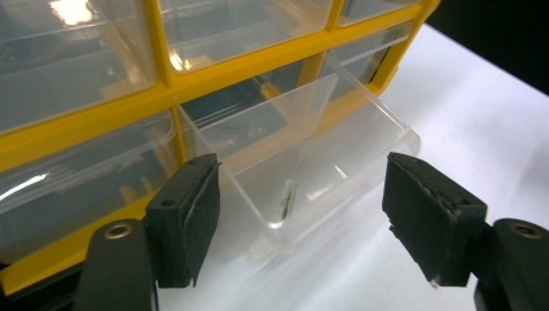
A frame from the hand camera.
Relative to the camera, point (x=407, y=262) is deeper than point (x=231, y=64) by 7 centimeters.
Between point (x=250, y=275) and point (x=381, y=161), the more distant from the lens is point (x=250, y=275).
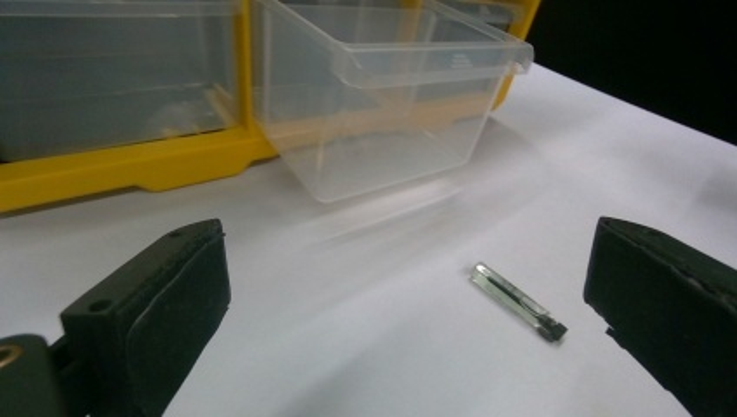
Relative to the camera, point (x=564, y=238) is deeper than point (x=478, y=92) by 4 centimeters.
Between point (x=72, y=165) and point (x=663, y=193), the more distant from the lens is point (x=663, y=193).
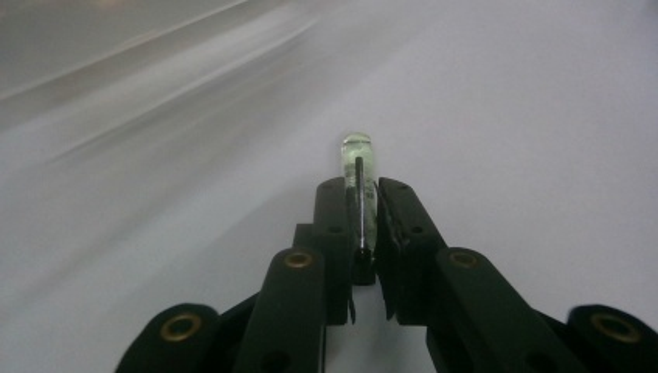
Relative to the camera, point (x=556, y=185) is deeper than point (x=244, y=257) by 3 centimeters.
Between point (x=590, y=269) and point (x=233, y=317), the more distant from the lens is point (x=590, y=269).
